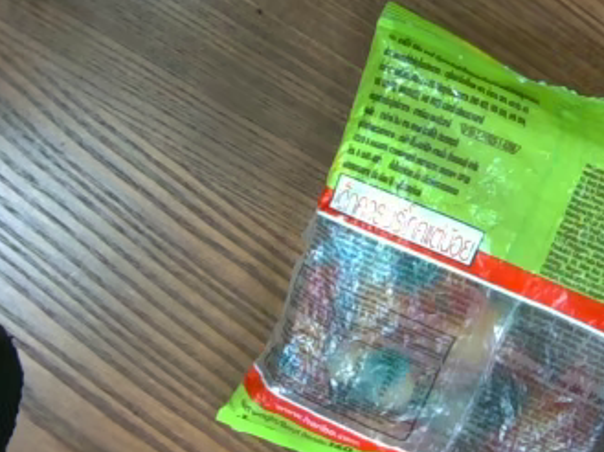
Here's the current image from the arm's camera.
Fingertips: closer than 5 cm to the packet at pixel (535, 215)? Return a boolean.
False

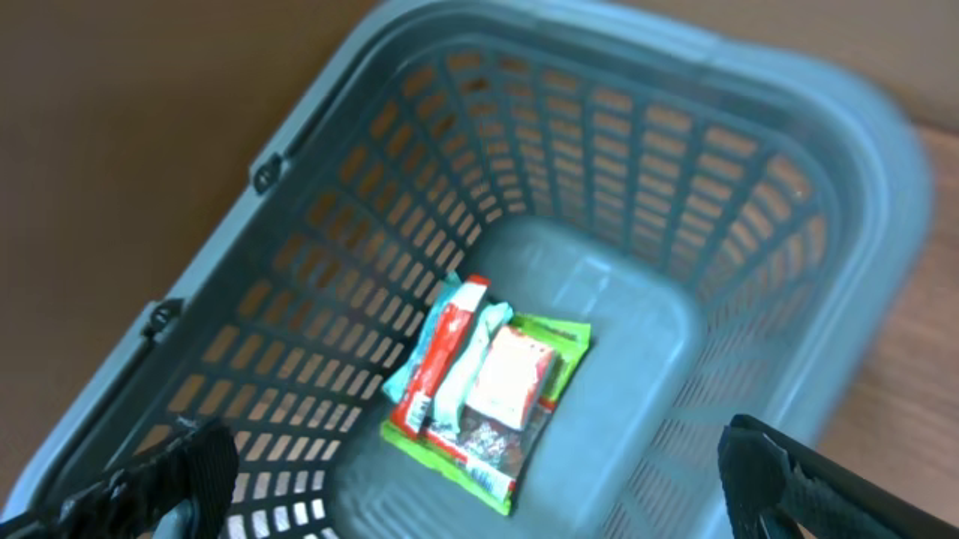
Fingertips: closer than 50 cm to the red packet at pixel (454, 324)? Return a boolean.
True

